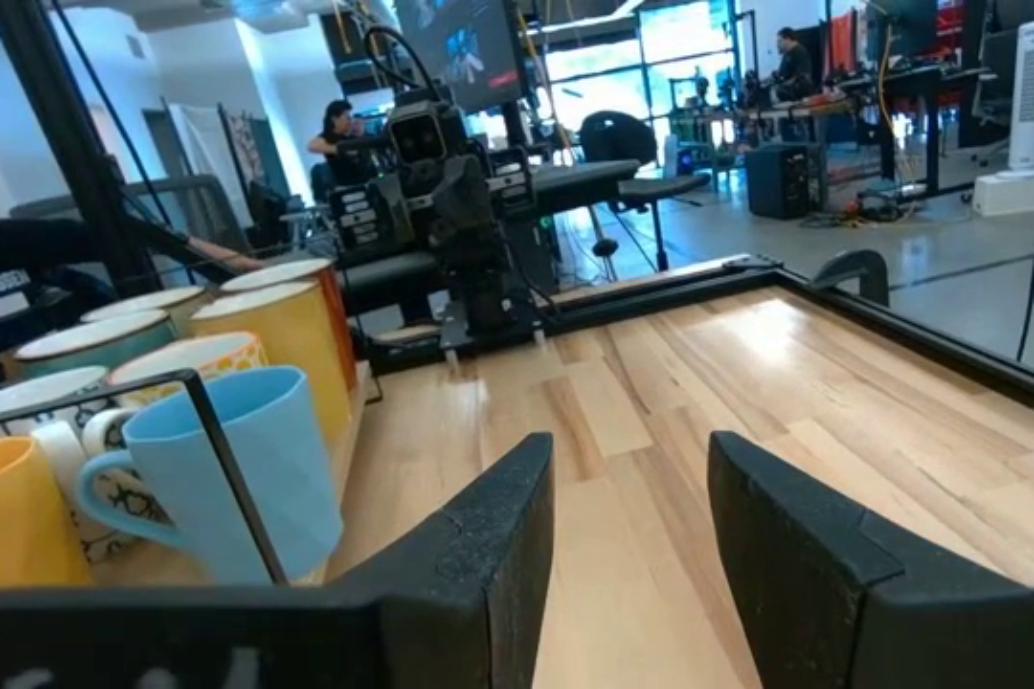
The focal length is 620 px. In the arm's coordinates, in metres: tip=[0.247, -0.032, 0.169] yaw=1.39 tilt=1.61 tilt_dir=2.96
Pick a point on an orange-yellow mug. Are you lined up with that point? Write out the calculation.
Orange-yellow mug: pixel (23, 536)
Where the gripper would land if lowered vertically: below the image
Gap right in the image ≈ -0.291 m
Gap up in the image ≈ 0.147 m
Image right, in the arm's axes = (cos(yaw), sin(yaw)) = (cos(1.39), sin(1.39)) = (0.180, 0.984)
Image up, in the arm's axes = (-sin(yaw), cos(yaw)) = (-0.984, 0.180)
Move = gap right · image right + gap up · image up = -0.291 · (0.180, 0.984) + 0.147 · (-0.984, 0.180) = (-0.197, -0.260) m
New position = tip + move = (0.247, -0.032) + (-0.197, -0.260) = (0.050, -0.292) m
Distance to move = √((-0.197)² + (-0.260)²) = 0.326 m
Lined up (within 0.02 m)? 0.326 ≥ 0.02, so no
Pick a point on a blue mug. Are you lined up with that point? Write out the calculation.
Blue mug: pixel (173, 466)
Where the gripper would land if lowered vertically: below the image
Gap right in the image ≈ -0.210 m
Gap up in the image ≈ 0.151 m
Image right, in the arm's axes = (cos(yaw), sin(yaw)) = (cos(1.39), sin(1.39)) = (0.180, 0.984)
Image up, in the arm's axes = (-sin(yaw), cos(yaw)) = (-0.984, 0.180)
Move = gap right · image right + gap up · image up = -0.210 · (0.180, 0.984) + 0.151 · (-0.984, 0.180) = (-0.186, -0.179) m
New position = tip + move = (0.247, -0.032) + (-0.186, -0.179) = (0.061, -0.211) m
Distance to move = √((-0.186)² + (-0.179)²) = 0.258 m
Lined up (within 0.02 m)? 0.258 ≥ 0.02, so no
